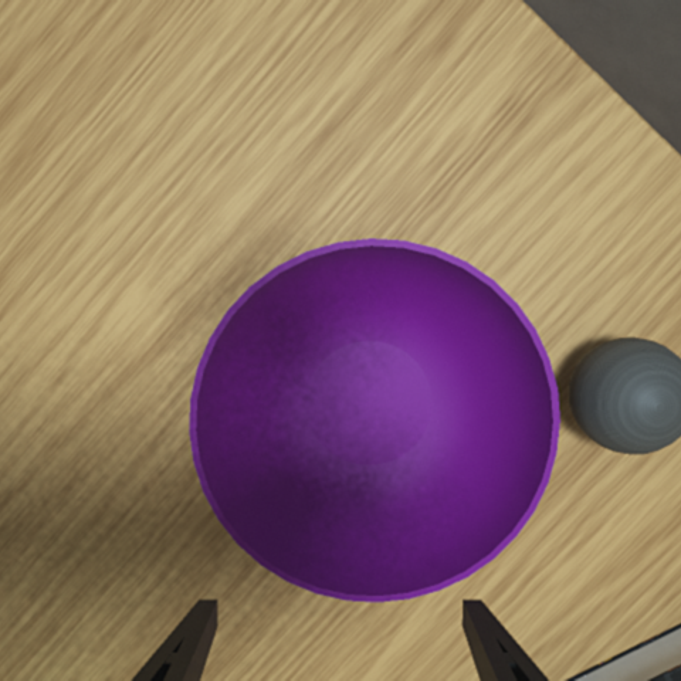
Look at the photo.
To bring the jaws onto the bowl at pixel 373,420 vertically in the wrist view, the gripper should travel 0.002m up.
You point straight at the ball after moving 0.125m to the right and 0.023m up.
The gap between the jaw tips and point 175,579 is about 0.225m.
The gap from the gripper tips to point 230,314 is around 0.155m.
